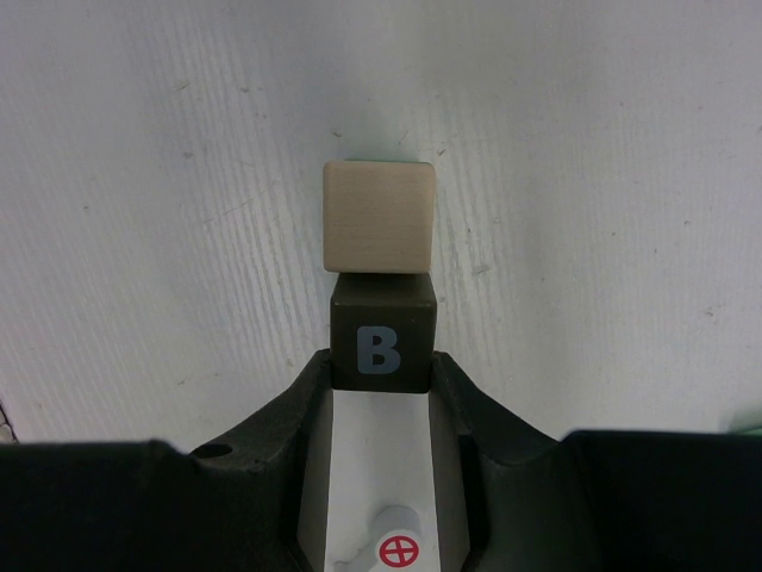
distance from the red crossed circle at 398,553 to the tan cube at 376,201 is roughly 16.5 cm
In reality, the tan cube is 2.9 cm wide.
Comparing how far the tan cube and the red crossed circle are from the camera, the nearer is the tan cube.
